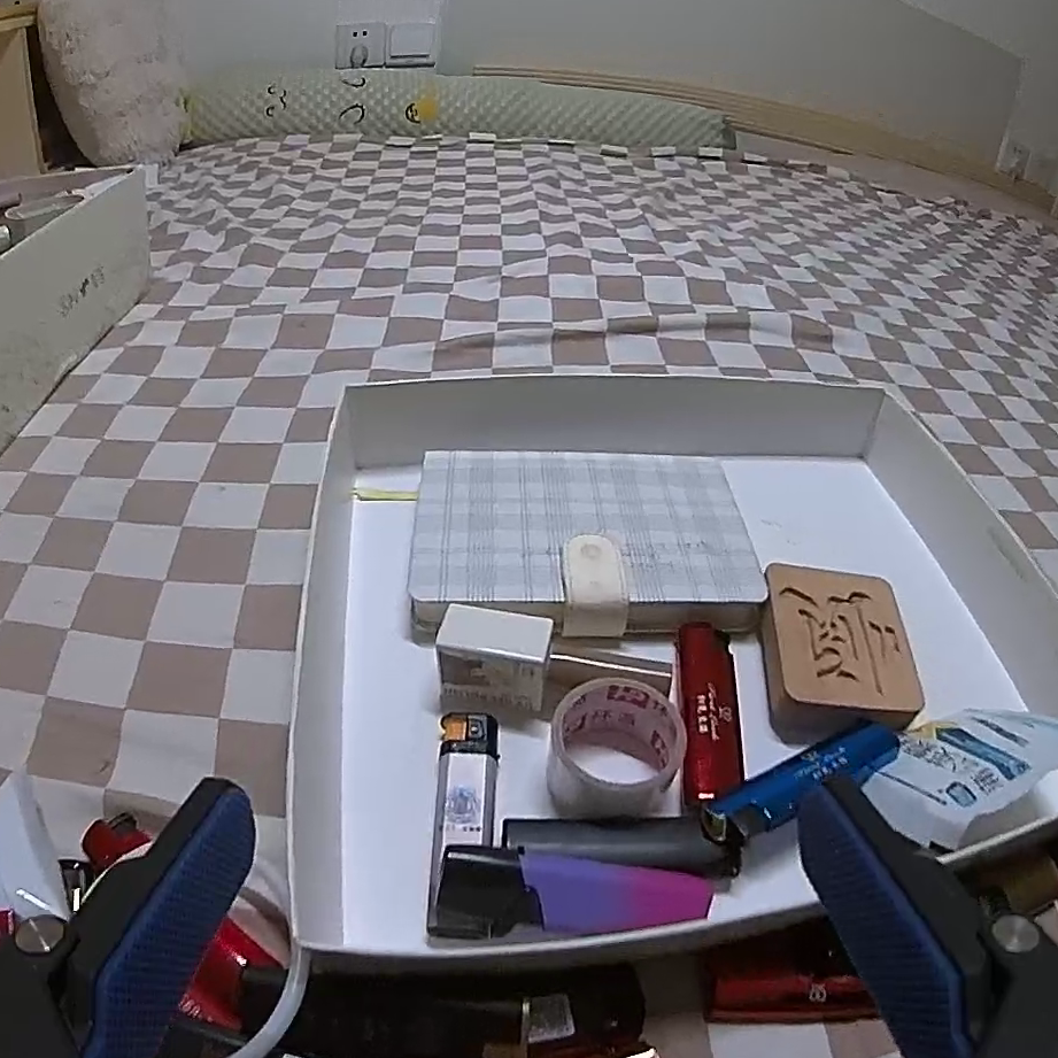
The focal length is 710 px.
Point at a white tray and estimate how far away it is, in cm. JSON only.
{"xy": [836, 479], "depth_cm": 38.2}
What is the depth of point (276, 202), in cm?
67.9
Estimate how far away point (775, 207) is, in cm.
79.3
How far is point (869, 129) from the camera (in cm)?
104.2
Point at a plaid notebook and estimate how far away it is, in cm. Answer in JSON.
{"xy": [499, 515], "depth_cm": 30.8}
